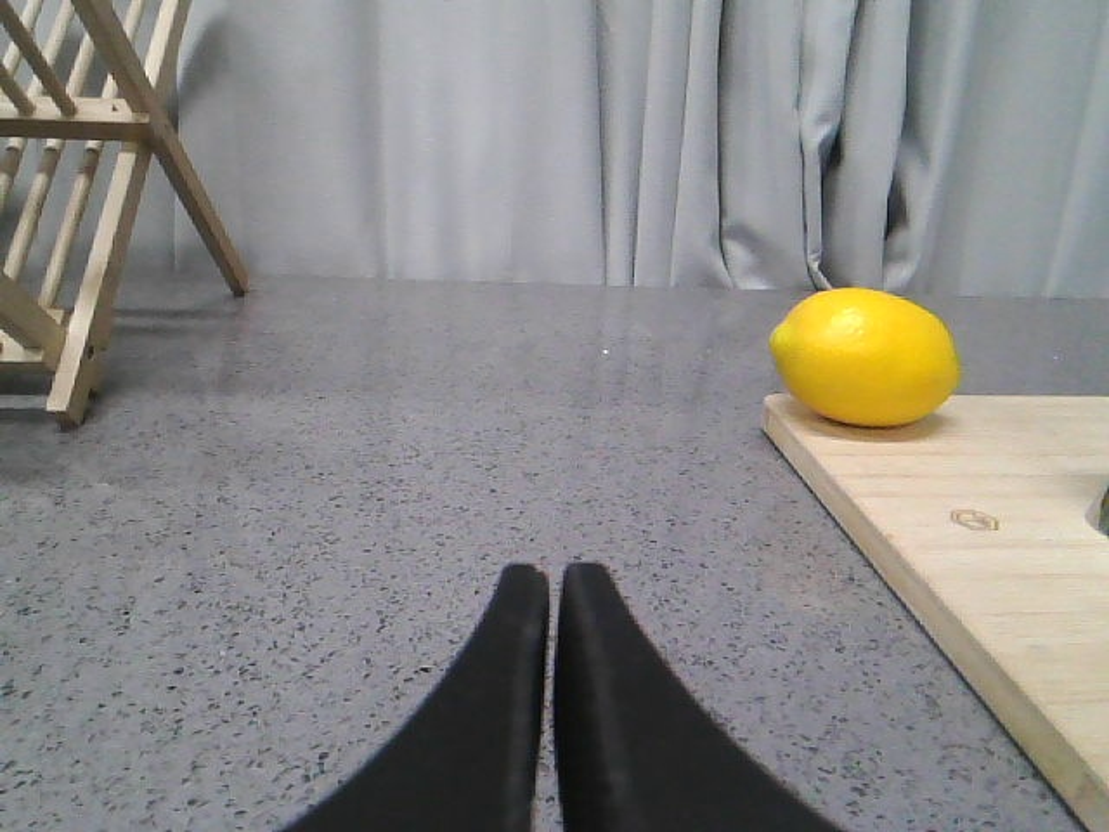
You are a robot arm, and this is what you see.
Input: gripper aperture needed for the lemon at (865, 356)?
Output: 8.2 centimetres
